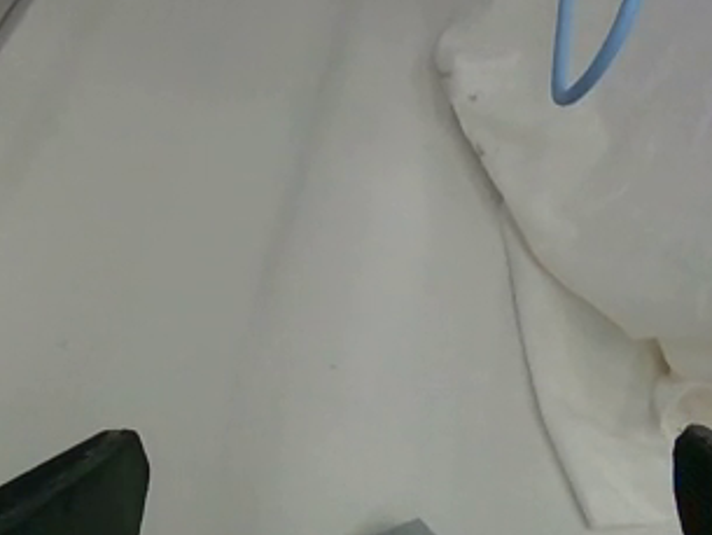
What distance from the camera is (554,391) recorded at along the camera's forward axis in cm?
52.2

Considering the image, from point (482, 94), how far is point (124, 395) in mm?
307

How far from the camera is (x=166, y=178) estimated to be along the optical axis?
51.5 centimetres

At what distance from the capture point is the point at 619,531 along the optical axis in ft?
1.622

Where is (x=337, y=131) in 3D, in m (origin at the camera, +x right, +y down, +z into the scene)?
(-0.011, -0.085, 0.586)

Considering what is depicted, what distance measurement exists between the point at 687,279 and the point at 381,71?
26.7 cm

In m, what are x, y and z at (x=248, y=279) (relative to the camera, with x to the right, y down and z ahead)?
(-0.058, 0.007, 0.498)

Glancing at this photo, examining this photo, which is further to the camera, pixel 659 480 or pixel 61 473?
pixel 659 480

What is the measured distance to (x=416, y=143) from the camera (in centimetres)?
60.6

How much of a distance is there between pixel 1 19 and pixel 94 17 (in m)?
0.068

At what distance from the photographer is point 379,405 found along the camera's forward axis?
0.483 m

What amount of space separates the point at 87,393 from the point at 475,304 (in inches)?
9.20

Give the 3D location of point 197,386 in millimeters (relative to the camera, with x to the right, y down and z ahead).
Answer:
(-78, 59, 451)

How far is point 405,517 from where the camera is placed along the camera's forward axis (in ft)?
1.480

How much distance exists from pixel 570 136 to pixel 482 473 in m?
0.218

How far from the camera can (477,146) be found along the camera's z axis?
1.947 ft

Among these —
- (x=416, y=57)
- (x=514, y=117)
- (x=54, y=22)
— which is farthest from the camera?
(x=416, y=57)

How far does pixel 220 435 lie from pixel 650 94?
0.313 m

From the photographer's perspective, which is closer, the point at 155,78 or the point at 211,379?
the point at 211,379

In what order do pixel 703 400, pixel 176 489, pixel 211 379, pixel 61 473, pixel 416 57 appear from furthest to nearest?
pixel 416 57 → pixel 703 400 → pixel 211 379 → pixel 176 489 → pixel 61 473

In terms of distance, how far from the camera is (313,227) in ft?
1.755

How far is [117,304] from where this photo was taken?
1.510ft

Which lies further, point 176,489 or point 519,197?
point 519,197
